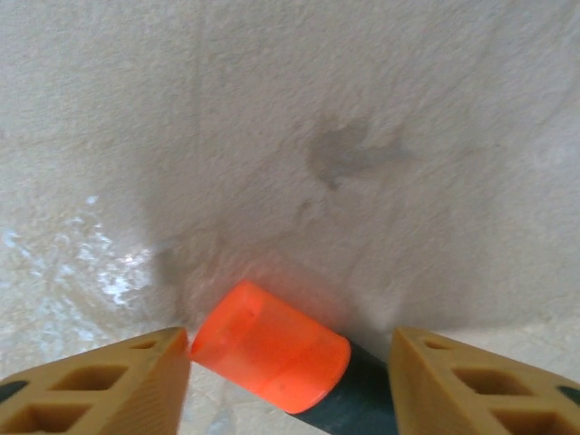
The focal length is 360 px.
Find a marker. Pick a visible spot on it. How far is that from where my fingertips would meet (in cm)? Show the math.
Where the fingertips would meet: at (290, 344), depth ≈ 9.4 cm
Marker: at (255, 340), depth ≈ 8.3 cm
Ahead = object depth - fingertip depth = 8.3 - 9.4 = -1.1 cm
Right of the fingertips ≈ -0.8 cm
Down from the fingertips ≈ -0.5 cm
Total distance = √(ahead² + right² + down²) = √((-1.1)² + (-0.8)² + (-0.5)²) = 1.4 cm
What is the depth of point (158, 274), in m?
0.091
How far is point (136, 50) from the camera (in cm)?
6.8
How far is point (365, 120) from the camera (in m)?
0.073
